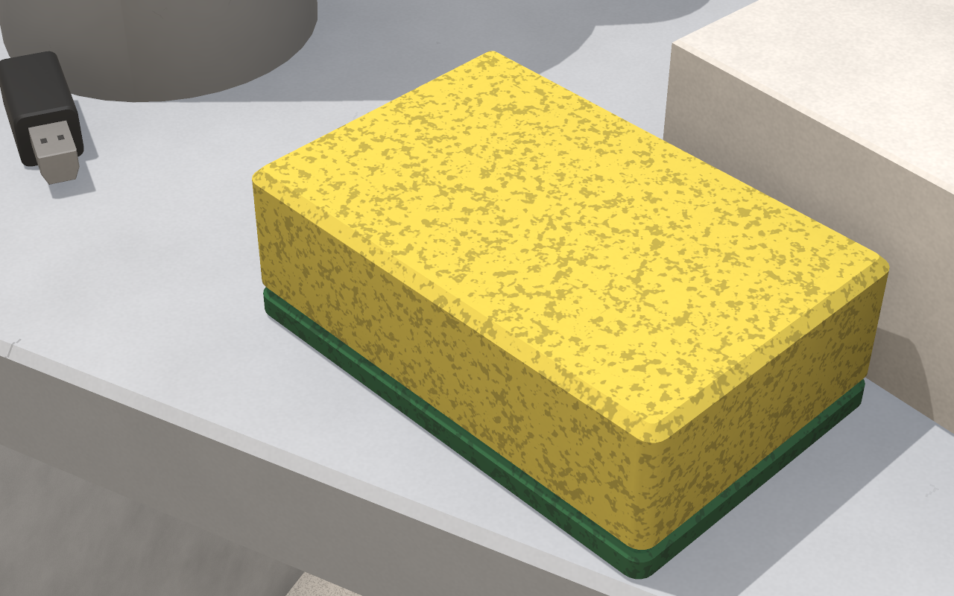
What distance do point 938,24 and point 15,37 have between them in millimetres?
205

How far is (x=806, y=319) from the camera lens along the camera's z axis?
26.6 centimetres

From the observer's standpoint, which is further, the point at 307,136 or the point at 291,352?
the point at 307,136

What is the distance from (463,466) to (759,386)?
55 mm

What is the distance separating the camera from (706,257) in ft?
0.910

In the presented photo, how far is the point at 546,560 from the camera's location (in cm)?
27.1

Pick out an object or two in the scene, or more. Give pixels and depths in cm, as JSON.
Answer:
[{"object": "sponge", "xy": [569, 302], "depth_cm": 26.8}]

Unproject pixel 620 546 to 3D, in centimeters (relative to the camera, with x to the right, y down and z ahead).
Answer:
(2.3, 4.0, 26.5)

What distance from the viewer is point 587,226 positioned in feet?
0.932

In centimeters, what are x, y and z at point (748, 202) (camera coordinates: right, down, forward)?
(4.8, -1.7, 29.0)

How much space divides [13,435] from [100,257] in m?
0.039

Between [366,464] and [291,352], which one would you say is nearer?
[366,464]

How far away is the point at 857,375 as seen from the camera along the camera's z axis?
290 millimetres

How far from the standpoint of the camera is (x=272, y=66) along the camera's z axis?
38.5 cm

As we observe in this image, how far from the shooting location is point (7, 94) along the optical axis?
35.4 cm

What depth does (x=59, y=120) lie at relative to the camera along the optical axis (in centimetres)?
35.0

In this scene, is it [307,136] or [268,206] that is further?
[307,136]

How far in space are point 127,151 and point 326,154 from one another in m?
0.077
